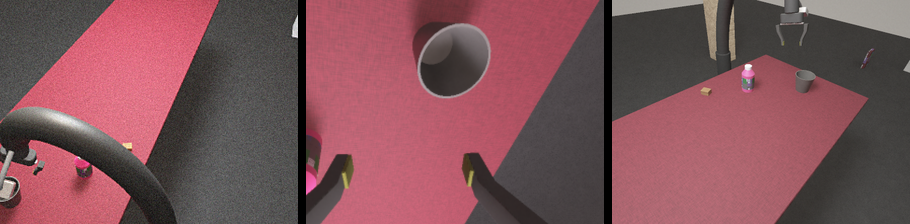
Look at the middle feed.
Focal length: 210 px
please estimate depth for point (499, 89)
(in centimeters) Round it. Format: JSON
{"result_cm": 41}
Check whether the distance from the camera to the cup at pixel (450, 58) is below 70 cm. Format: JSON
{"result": true}
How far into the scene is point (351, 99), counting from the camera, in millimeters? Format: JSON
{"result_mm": 297}
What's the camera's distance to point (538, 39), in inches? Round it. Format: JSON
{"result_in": 15}
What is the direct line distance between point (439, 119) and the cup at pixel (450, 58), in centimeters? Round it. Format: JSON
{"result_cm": 12}
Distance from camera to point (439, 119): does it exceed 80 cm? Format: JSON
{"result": false}
